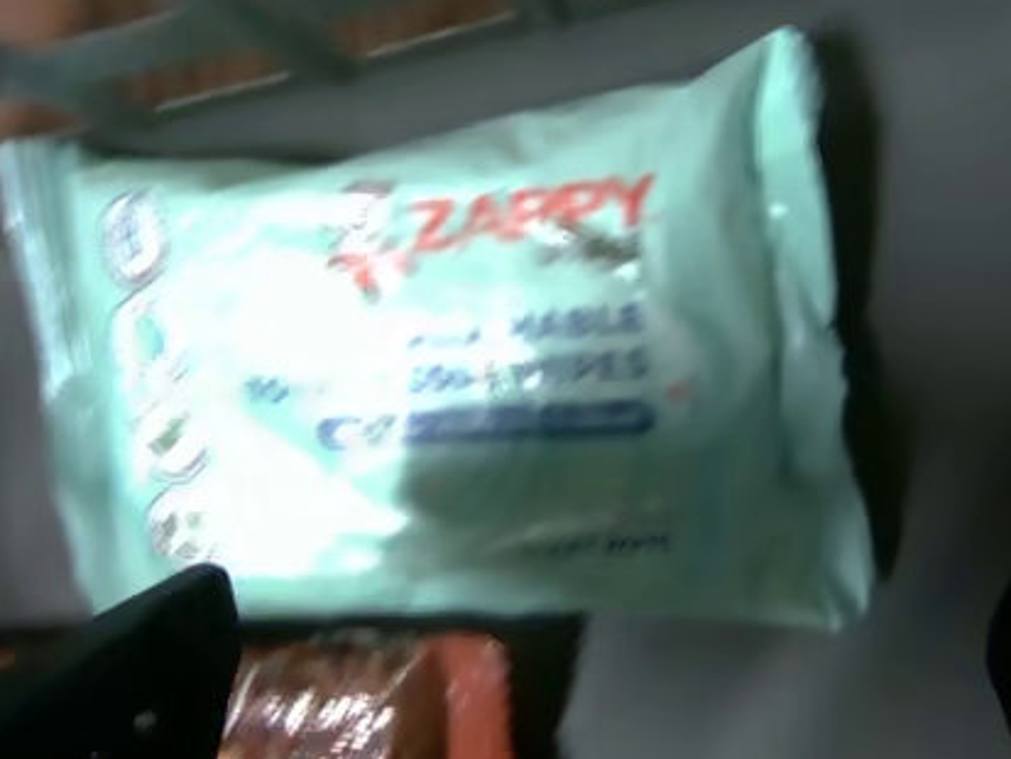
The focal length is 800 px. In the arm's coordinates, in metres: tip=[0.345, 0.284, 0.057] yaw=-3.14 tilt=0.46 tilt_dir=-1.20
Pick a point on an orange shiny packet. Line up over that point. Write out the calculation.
Orange shiny packet: at (370, 711)
Spot straight below the gripper: (619, 570)
Gap right in the image ≈ -0.036 m
Gap up in the image ≈ -0.022 m
Image right, in the arm's axes = (cos(yaw), sin(yaw)) = (cos(-3.14), sin(-3.14)) = (-1.000, -0.002)
Image up, in the arm's axes = (-sin(yaw), cos(yaw)) = (0.002, -1.000)
Move = gap right × image right + gap up × image up = -0.036 × (-1.000, -0.002) + (-0.022) × (0.002, -1.000) = (0.036, 0.022) m
Target = tip + move = (0.345, 0.284) + (0.036, 0.022) = (0.381, 0.306) m
Distance to move = √(0.036² + 0.022²) = 0.042 m
Lined up before moving (within 0.02 m)? 0.042 ≥ 0.02, so no
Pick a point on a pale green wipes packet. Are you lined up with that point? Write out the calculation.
Pale green wipes packet: at (441, 343)
Spot straight below the gripper: (619, 570)
Gap right in the image ≈ -0.025 m
Gap up in the image ≈ 0.031 m
Image right, in the arm's axes = (cos(yaw), sin(yaw)) = (cos(-3.14), sin(-3.14)) = (-1.000, -0.002)
Image up, in the arm's axes = (-sin(yaw), cos(yaw)) = (0.002, -1.000)
Move = gap right × image right + gap up × image up = -0.025 × (-1.000, -0.002) + 0.031 × (0.002, -1.000) = (0.025, -0.031) m
Target = tip + move = (0.345, 0.284) + (0.025, -0.031) = (0.370, 0.253) m
Distance to move = √(0.025² + (-0.031)²) = 0.040 m
Lined up (within 0.02 m)? 0.040 ≥ 0.02, so no
